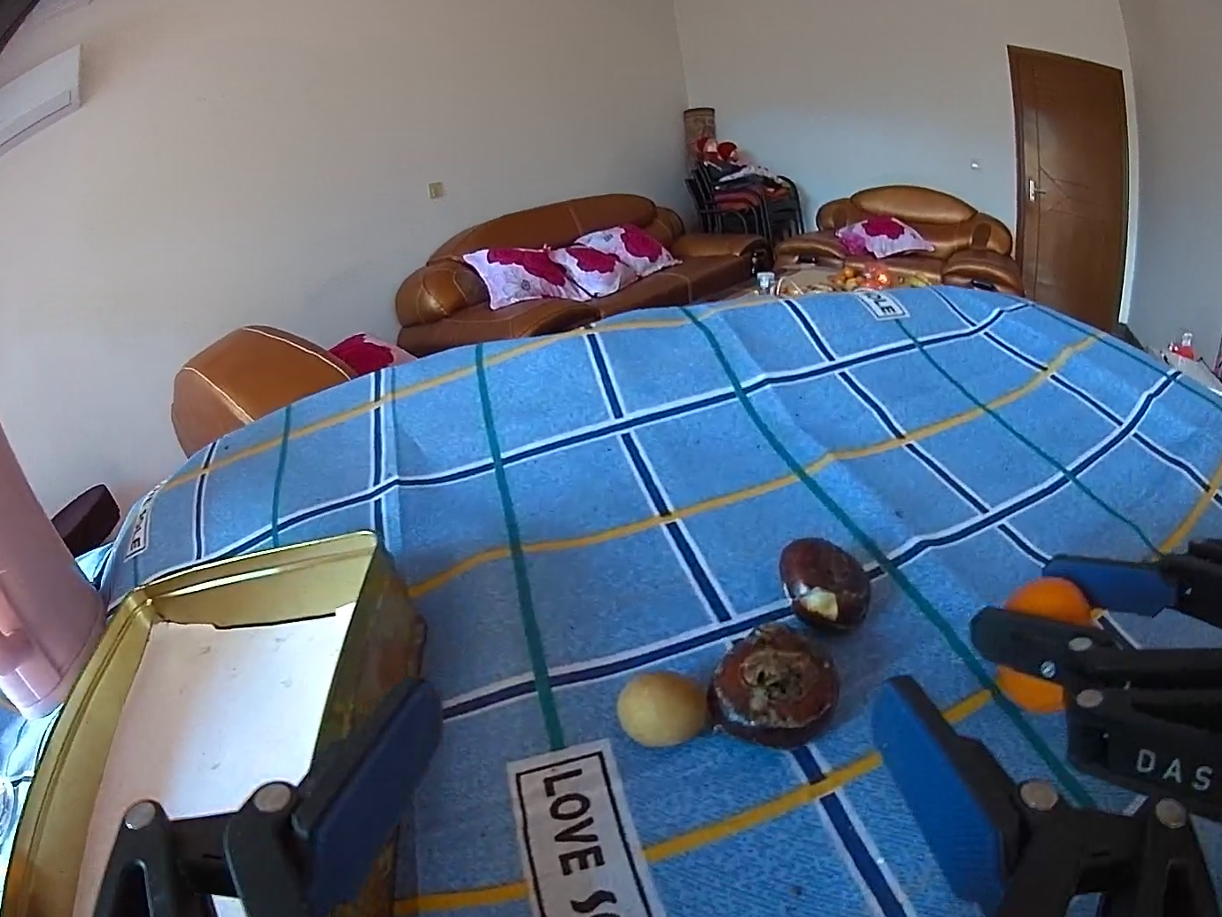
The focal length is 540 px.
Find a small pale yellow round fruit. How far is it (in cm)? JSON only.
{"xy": [662, 709], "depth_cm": 16.5}
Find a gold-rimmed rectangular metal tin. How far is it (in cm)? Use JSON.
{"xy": [255, 598], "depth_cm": 22.4}
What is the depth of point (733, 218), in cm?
336.6
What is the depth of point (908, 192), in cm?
283.6
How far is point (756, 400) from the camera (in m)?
0.330
